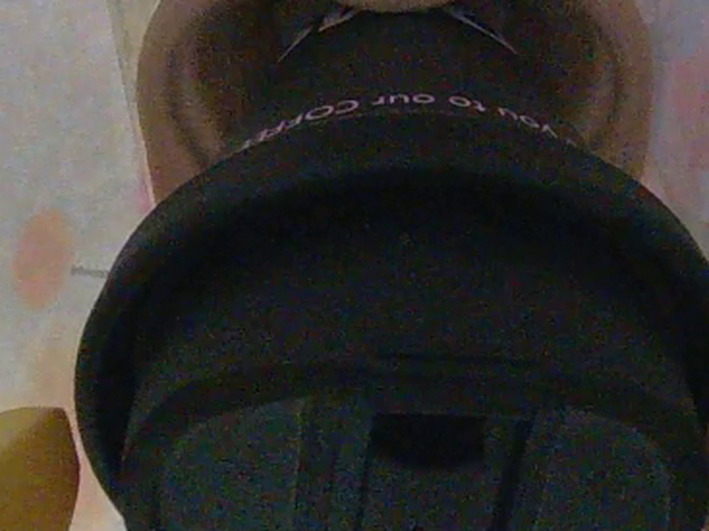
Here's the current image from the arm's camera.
Input: In the camera's picture, would you move the gripper up or down to point at the coffee near [414, 448]?
Output: up
Input: What is the distance between the camera and the coffee near [414, 448]? Measure in centimetres. Round it. Number only.
Output: 8
